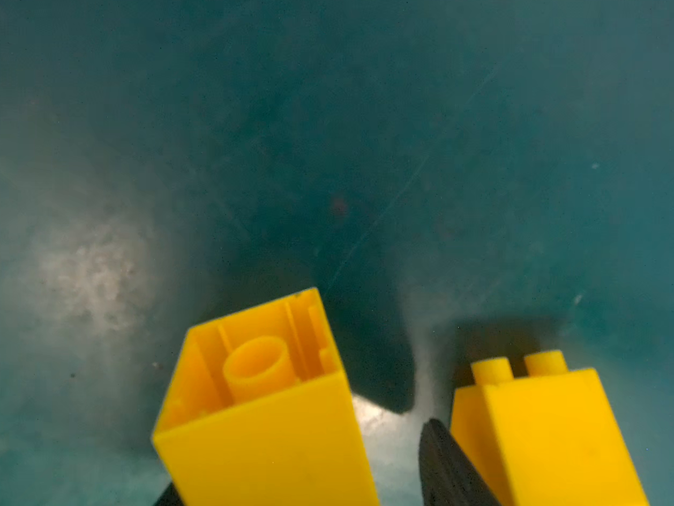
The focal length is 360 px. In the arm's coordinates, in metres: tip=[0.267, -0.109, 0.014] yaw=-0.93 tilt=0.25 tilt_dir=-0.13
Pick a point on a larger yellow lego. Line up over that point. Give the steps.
Larger yellow lego: pixel (242, 454)
Where the gripper would land: (320, 412)
Error right in the picture ~ -0.018 m
Error up in the picture ~ 0.024 m (as if seen from straight overhead; perspective puts the point's pixel below the landing spot)
Picture right, in the arm's axes = (cos(yaw), sin(yaw)) = (cos(-0.93), sin(-0.93)) = (0.598, -0.802)
Picture up, in the arm's axes = (-sin(yaw), cos(yaw)) = (0.802, 0.598)
Move = error right * picture right + error up * picture up = -0.018 * (0.598, -0.802) + 0.024 * (0.802, 0.598) = (0.008, 0.029) m
New position = tip + move = (0.267, -0.109) + (0.008, 0.029) = (0.275, -0.080) m
Distance to move = sqrt(0.008**2 + 0.029**2) = 0.030 m
Lined up to begin with (within 0.02 m)? 0.030 >= 0.02, so no
